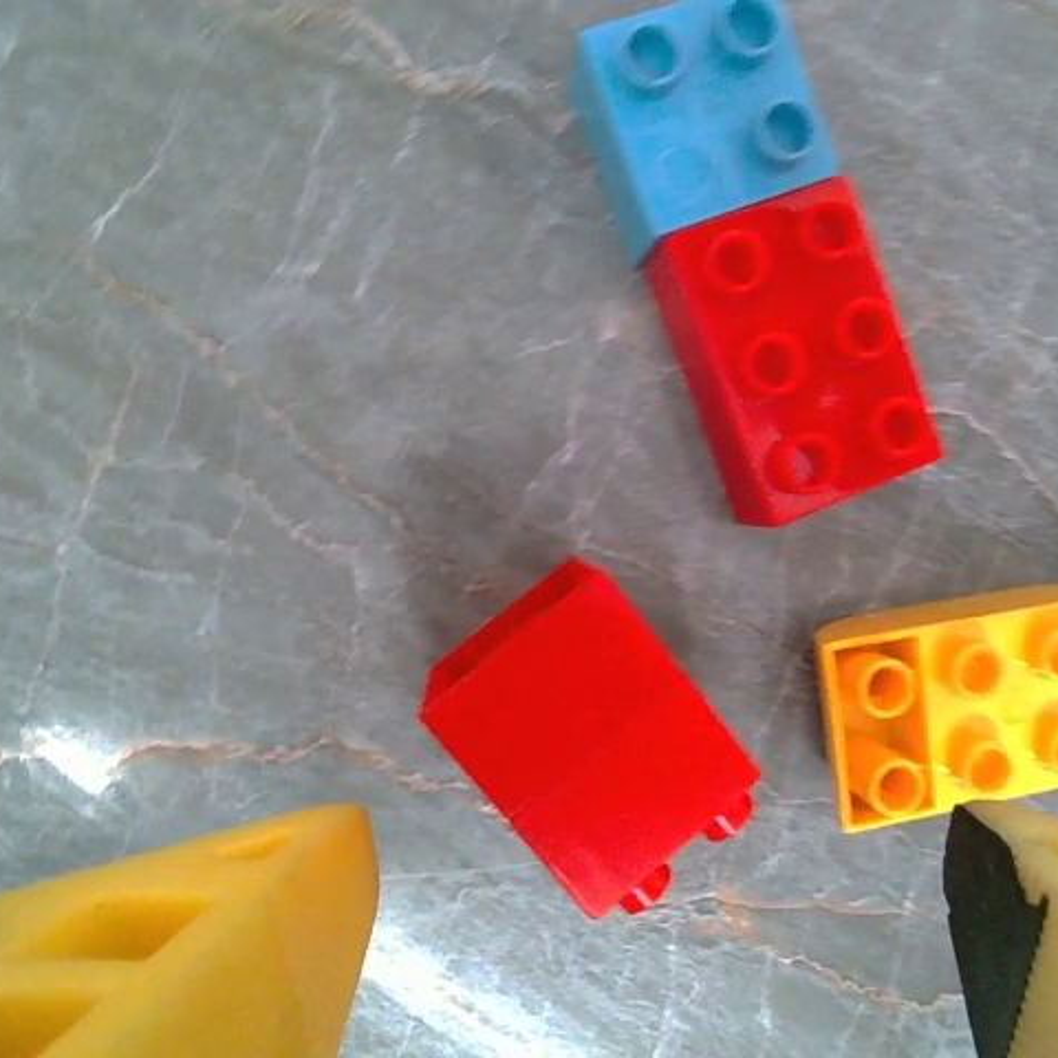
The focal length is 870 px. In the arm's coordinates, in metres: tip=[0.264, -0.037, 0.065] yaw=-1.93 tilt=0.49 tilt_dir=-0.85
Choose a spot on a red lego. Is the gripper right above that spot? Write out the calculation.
Red lego: pixel (591, 761)
Going straight down, the gripper lands at: (611, 780)
Offset right in the image ≈ -0.002 m
Offset up in the image ≈ 0.003 m
Image right, in the arm's axes = (cos(yaw), sin(yaw)) = (cos(-1.93), sin(-1.93)) = (-0.352, -0.936)
Image up, in the arm's axes = (-sin(yaw), cos(yaw)) = (0.936, -0.352)
Move = offset right · image right + offset up · image up = -0.002 · (-0.352, -0.936) + 0.003 · (0.936, -0.352) = (0.004, 0.001) m
New position = tip + move = (0.264, -0.037) + (0.004, 0.001) = (0.268, -0.036) m
Distance to move = √(0.004² + 0.001²) = 0.004 m
Lined up (within 0.02 m)? 0.004 < 0.02, so yes
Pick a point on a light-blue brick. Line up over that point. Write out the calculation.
Light-blue brick: pixel (704, 113)
Going straight down, the gripper lands at: (611, 780)
Offset right in the image ≈ 0.017 m
Offset up in the image ≈ 0.096 m
Image right, in the arm's axes = (cos(yaw), sin(yaw)) = (cos(-1.93), sin(-1.93)) = (-0.352, -0.936)
Image up, in the arm's axes = (-sin(yaw), cos(yaw)) = (0.936, -0.352)
Move = offset right · image right + offset up · image up = 0.017 · (-0.352, -0.936) + 0.096 · (0.936, -0.352) = (0.084, -0.050) m
New position = tip + move = (0.264, -0.037) + (0.084, -0.050) = (0.348, -0.087) m
Distance to move = √(0.084² + (-0.050)²) = 0.098 m
Lined up to begin with (within 0.02 m)? 0.098 ≥ 0.02, so no
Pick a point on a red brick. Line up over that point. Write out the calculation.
Red brick: pixel (799, 355)
Going straight down, the gripper lands at: (611, 780)
Offset right in the image ≈ 0.031 m
Offset up in the image ≈ 0.060 m
Image right, in the arm's axes = (cos(yaw), sin(yaw)) = (cos(-1.93), sin(-1.93)) = (-0.352, -0.936)
Image up, in the arm's axes = (-sin(yaw), cos(yaw)) = (0.936, -0.352)
Move = offset right · image right + offset up · image up = 0.031 · (-0.352, -0.936) + 0.060 · (0.936, -0.352) = (0.045, -0.050) m
New position = tip + move = (0.264, -0.037) + (0.045, -0.050) = (0.309, -0.087) m
Distance to move = √(0.045² + (-0.050)²) = 0.067 m
Lined up to begin with (within 0.02 m)? 0.067 ≥ 0.02, so no
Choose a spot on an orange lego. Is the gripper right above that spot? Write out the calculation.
Orange lego: pixel (997, 706)
Going straight down, the gripper lands at: (611, 780)
Offset right in the image ≈ 0.067 m
Offset up in the image ≈ 0.004 m
Image right, in the arm's axes = (cos(yaw), sin(yaw)) = (cos(-1.93), sin(-1.93)) = (-0.352, -0.936)
Image up, in the arm's axes = (-sin(yaw), cos(yaw)) = (0.936, -0.352)
Move = offset right · image right + offset up · image up = 0.067 · (-0.352, -0.936) + 0.004 · (0.936, -0.352) = (-0.020, -0.064) m
New position = tip + move = (0.264, -0.037) + (-0.020, -0.064) = (0.244, -0.101) m
Distance to move = √((-0.020)² + (-0.064)²) = 0.067 m
Lined up (within 0.02 m)? 0.067 ≥ 0.02, so no
